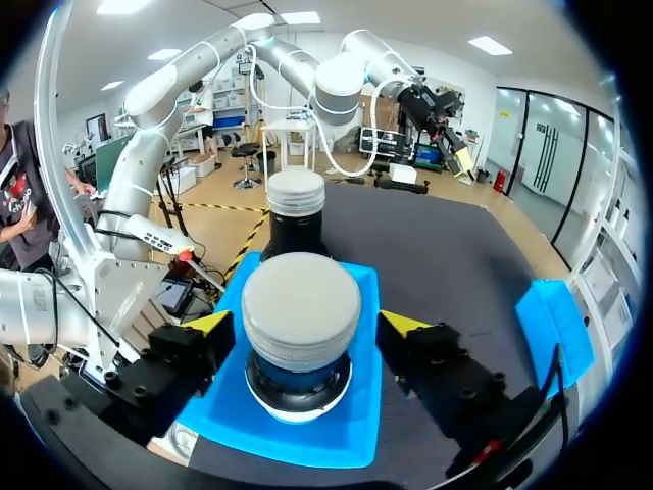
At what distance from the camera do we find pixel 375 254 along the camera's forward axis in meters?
0.400

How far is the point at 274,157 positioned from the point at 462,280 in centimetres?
276.2

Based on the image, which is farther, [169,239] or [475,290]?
[169,239]

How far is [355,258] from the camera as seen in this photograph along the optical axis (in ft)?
1.275

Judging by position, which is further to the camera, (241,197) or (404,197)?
(241,197)

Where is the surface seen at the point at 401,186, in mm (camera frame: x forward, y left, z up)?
(2330, -1011, 617)

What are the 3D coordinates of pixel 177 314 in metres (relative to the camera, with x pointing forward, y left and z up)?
(0.689, 0.543, -0.300)

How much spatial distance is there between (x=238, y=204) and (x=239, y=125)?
2.472m

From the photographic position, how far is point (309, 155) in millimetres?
2954

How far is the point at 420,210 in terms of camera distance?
0.544 m

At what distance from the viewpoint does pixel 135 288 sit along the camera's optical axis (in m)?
0.305

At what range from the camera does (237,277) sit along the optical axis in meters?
0.237

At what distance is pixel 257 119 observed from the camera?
3.706 m

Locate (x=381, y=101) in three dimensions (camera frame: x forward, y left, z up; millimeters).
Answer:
(3224, -1206, 2507)

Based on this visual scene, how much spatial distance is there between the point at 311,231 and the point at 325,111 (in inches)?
15.38

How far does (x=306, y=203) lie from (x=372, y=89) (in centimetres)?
431.4

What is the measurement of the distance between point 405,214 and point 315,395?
1.693 ft

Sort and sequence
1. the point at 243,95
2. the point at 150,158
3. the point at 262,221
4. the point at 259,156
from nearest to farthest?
the point at 150,158 < the point at 262,221 < the point at 259,156 < the point at 243,95

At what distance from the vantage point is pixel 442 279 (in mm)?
348

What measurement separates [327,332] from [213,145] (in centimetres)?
363.5

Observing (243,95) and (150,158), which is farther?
(243,95)

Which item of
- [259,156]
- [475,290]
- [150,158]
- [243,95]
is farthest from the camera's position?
[243,95]

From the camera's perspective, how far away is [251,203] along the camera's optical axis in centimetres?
211.5
